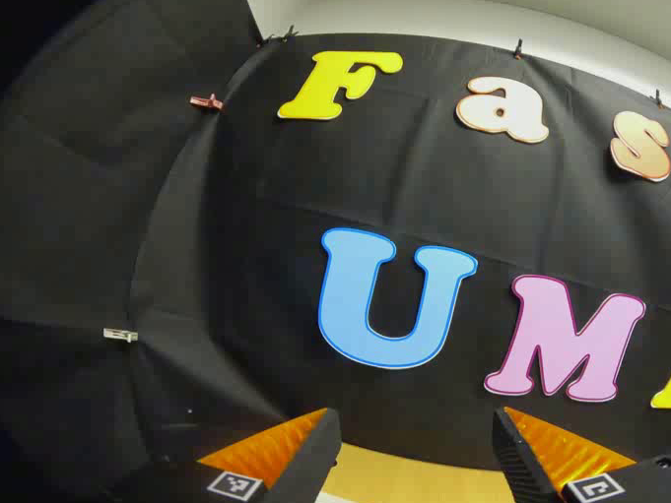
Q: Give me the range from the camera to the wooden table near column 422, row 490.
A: 20.1 in
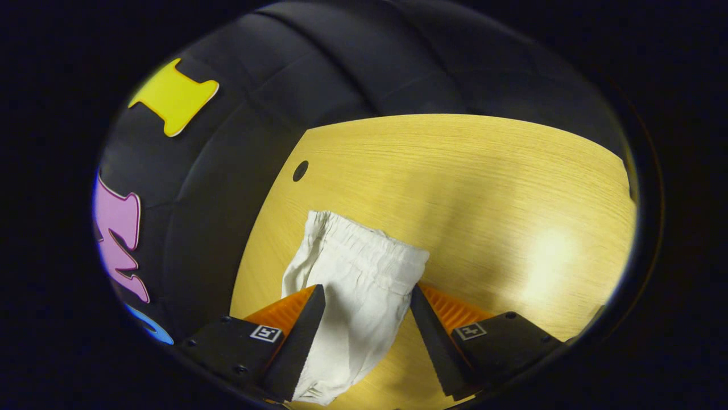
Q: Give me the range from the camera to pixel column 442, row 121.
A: 7.3 in
